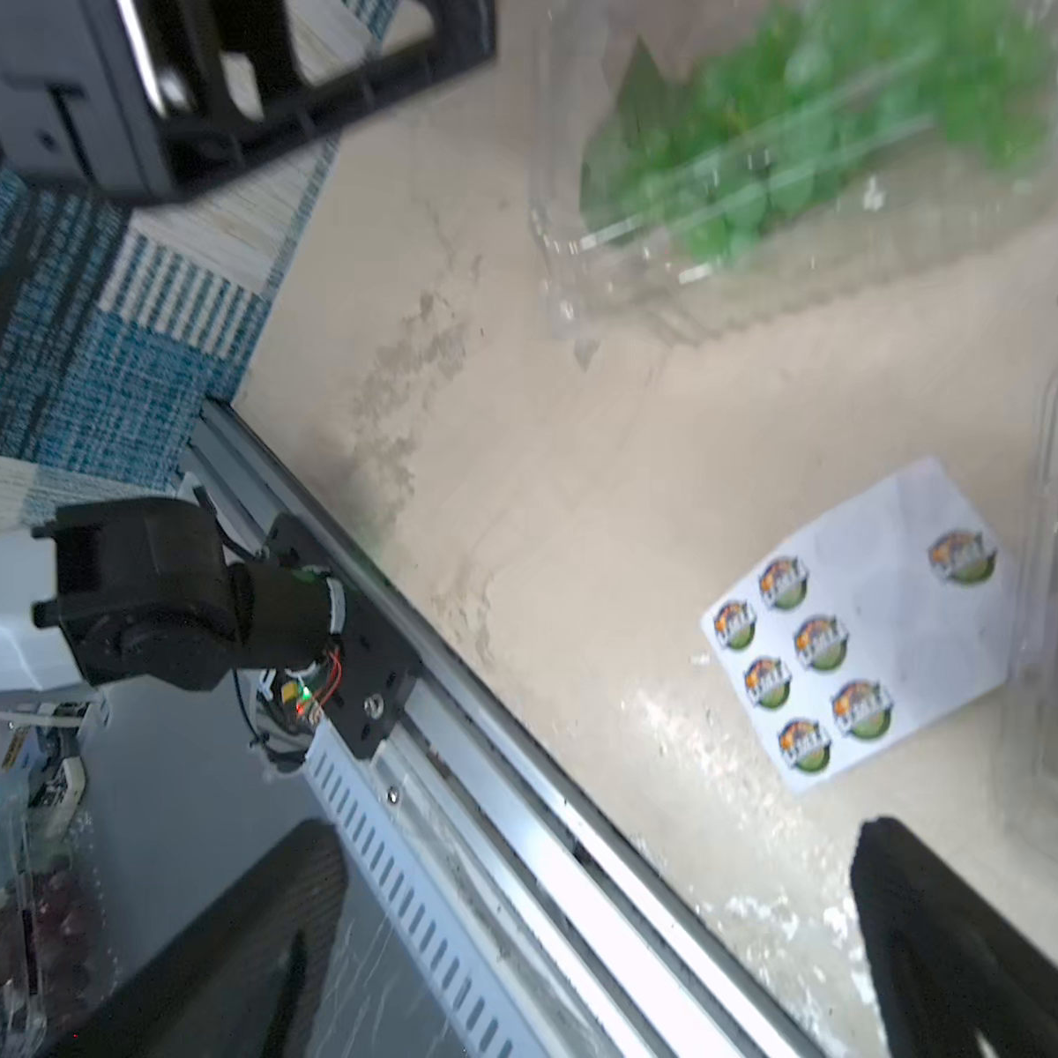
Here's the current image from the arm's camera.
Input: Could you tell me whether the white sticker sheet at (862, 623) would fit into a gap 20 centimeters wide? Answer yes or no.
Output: Yes
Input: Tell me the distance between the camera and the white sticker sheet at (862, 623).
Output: 23.1 centimeters
